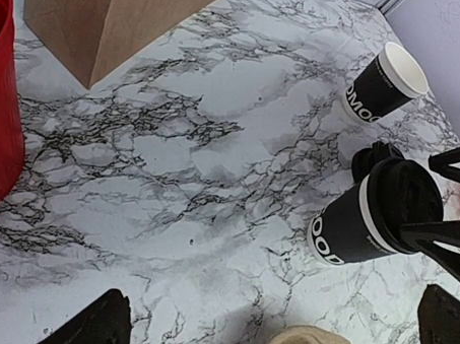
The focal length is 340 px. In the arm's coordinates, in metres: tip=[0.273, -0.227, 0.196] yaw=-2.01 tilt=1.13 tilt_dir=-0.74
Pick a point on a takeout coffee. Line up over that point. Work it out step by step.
Takeout coffee: pixel (366, 222)
Going straight down, the gripper lands at: (143, 322)
Error right in the picture: about 0.147 m
Error up in the picture: about 0.082 m
Picture right, in the arm's axes = (cos(yaw), sin(yaw)) = (cos(-2.01), sin(-2.01)) = (-0.425, -0.905)
Picture up, in the arm's axes = (-sin(yaw), cos(yaw)) = (0.905, -0.425)
Move = error right * picture right + error up * picture up = 0.147 * (-0.425, -0.905) + 0.082 * (0.905, -0.425) = (0.012, -0.168) m
New position = tip + move = (0.273, -0.227) + (0.012, -0.168) = (0.285, -0.395) m
Length of the move = sqrt(0.012^2 + (-0.168)^2) = 0.168 m
Already lined up (within 0.02 m)? 0.168 >= 0.02, so no
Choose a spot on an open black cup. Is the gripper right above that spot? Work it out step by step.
Open black cup: pixel (386, 85)
Going straight down, the gripper lands at: (143, 322)
Error right in the picture: about 0.246 m
Error up in the picture: about 0.292 m
Picture right, in the arm's axes = (cos(yaw), sin(yaw)) = (cos(-2.01), sin(-2.01)) = (-0.425, -0.905)
Picture up, in the arm's axes = (-sin(yaw), cos(yaw)) = (0.905, -0.425)
Move = error right * picture right + error up * picture up = 0.246 * (-0.425, -0.905) + 0.292 * (0.905, -0.425) = (0.160, -0.347) m
New position = tip + move = (0.273, -0.227) + (0.160, -0.347) = (0.433, -0.574) m
Length of the move = sqrt(0.160^2 + (-0.347)^2) = 0.382 m
Lined up (within 0.02 m)? 0.382 >= 0.02, so no
